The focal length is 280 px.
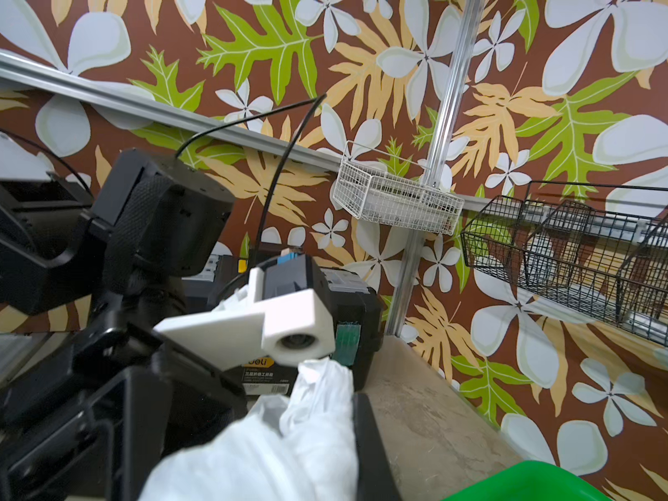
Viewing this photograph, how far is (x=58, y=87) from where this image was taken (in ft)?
1.452

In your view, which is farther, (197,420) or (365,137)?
(365,137)

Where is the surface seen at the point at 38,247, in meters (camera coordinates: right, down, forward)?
(-0.180, -0.002, 0.182)

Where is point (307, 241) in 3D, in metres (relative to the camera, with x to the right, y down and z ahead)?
(-0.062, -0.020, 0.692)

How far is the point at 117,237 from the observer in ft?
0.607

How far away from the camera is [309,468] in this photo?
6.5 cm

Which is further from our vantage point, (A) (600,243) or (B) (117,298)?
(A) (600,243)

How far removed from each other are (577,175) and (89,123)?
0.827m

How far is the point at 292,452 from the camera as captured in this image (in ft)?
0.226

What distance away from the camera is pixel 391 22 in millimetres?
633

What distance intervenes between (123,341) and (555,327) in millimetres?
607

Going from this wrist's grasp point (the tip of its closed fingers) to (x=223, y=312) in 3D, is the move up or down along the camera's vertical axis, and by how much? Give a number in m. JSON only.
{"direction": "up", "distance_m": 0.021}

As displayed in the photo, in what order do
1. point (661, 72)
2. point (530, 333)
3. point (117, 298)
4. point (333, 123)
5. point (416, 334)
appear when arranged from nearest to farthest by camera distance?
1. point (117, 298)
2. point (661, 72)
3. point (530, 333)
4. point (333, 123)
5. point (416, 334)

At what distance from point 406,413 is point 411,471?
11.4cm

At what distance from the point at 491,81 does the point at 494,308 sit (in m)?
0.487

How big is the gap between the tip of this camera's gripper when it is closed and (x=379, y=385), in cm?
53.3

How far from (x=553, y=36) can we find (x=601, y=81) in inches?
5.64

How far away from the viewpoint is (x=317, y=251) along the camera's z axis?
2.330ft

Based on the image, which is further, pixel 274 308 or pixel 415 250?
pixel 415 250

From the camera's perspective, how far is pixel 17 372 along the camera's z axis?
451 millimetres

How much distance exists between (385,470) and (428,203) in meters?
0.727

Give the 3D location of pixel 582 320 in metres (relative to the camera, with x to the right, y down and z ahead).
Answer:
(0.415, 0.109, 0.444)

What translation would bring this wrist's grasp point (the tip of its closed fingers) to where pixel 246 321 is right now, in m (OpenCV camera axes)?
(-0.049, -0.017, 0.048)

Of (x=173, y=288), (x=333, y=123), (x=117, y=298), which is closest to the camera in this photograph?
(x=117, y=298)

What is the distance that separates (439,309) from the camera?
0.725m

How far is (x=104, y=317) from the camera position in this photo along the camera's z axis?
0.426ft

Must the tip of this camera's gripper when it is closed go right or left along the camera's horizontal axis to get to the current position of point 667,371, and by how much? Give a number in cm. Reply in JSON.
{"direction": "right", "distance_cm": 44.5}
